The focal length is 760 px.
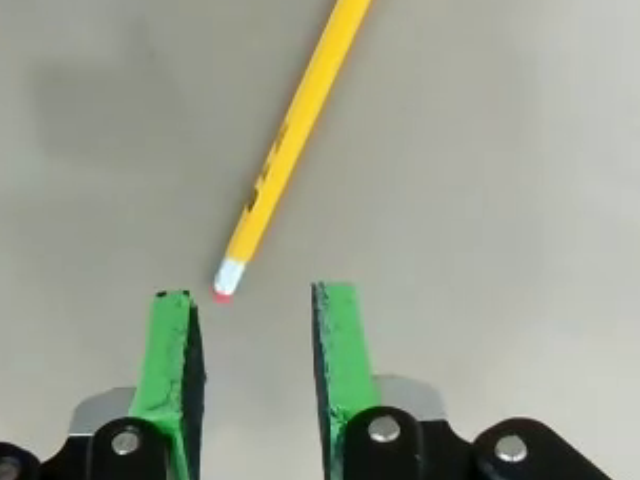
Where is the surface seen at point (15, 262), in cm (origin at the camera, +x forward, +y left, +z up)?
(23.0, 9.6, -0.8)

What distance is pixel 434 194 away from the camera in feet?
0.721

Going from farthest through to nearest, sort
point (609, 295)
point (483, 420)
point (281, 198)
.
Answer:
point (483, 420) → point (609, 295) → point (281, 198)

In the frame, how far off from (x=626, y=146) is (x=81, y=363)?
0.191 m

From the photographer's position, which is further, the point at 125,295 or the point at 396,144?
the point at 125,295

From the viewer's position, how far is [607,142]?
0.212 meters

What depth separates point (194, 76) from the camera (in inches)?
7.77

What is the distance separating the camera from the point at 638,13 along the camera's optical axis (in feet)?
0.625

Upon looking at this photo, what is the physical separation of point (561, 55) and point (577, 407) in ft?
0.458

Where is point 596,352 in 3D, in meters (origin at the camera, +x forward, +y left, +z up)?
(0.258, -0.098, -0.041)

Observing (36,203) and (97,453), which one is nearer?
(97,453)

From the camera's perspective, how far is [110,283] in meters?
0.235

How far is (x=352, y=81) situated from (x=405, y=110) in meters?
0.017

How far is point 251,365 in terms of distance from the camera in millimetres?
256

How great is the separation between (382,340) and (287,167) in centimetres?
7.4

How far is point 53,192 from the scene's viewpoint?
216 millimetres

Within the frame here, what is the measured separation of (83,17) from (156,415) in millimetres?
119

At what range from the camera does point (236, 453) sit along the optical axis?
0.924 ft

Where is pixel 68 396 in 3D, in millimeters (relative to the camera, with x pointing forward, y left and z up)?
(263, 90, -58)

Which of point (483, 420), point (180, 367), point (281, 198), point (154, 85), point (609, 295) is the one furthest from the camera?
point (483, 420)

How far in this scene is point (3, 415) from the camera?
270mm

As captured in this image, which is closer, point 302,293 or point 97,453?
point 97,453
